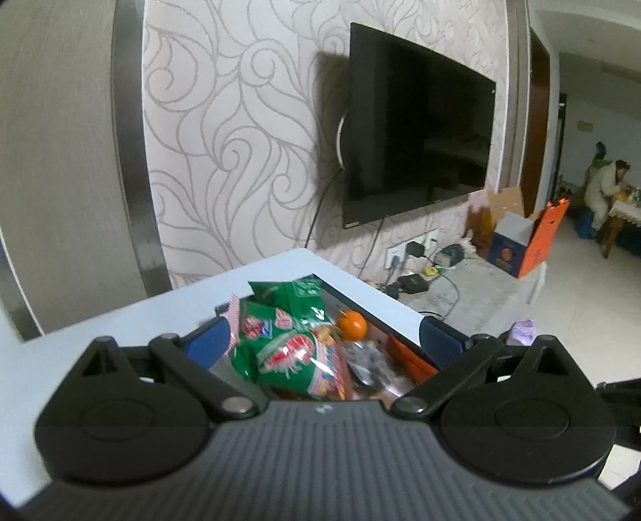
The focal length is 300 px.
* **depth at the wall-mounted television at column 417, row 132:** 32.0 inches.
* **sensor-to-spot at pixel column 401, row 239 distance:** 43.1 inches.
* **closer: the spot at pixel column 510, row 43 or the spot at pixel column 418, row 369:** The spot at pixel column 418, row 369.
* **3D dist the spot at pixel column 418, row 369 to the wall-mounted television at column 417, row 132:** 28.1 inches.
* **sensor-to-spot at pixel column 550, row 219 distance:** 43.6 inches.
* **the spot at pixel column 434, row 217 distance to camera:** 47.1 inches.
